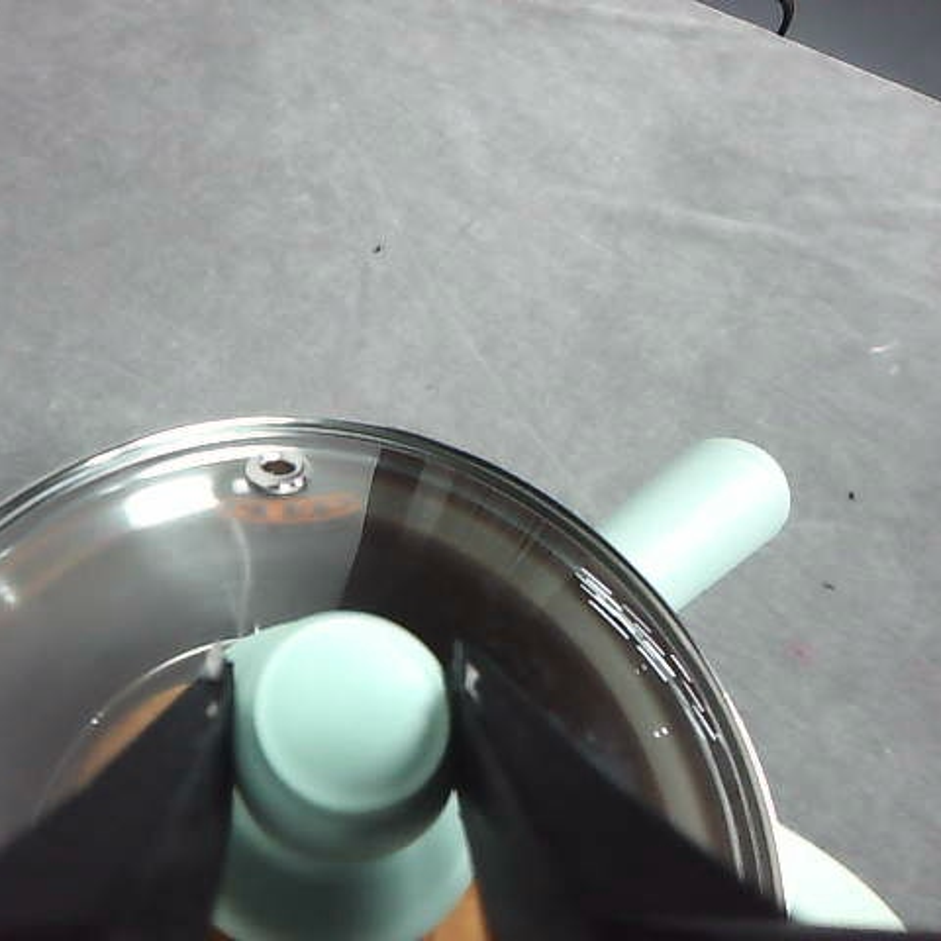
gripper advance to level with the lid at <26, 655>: 4.5 cm.
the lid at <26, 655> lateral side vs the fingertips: Left.
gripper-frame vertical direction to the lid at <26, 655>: Down.
